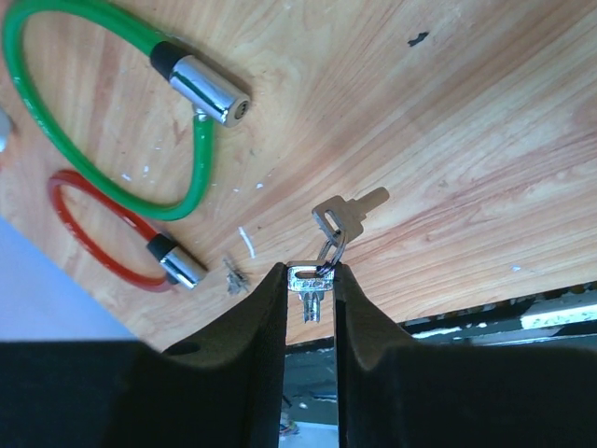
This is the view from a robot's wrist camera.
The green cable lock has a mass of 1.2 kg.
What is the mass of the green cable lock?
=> The green cable lock has a mass of 1.2 kg.
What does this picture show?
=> A black gripper holds one of two small keys on a ring above a wooden surface, where a green cable lock and a red cable lock are lying.
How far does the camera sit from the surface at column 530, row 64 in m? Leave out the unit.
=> 0.138
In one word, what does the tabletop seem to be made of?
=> Wood
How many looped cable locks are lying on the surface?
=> Two cable locks
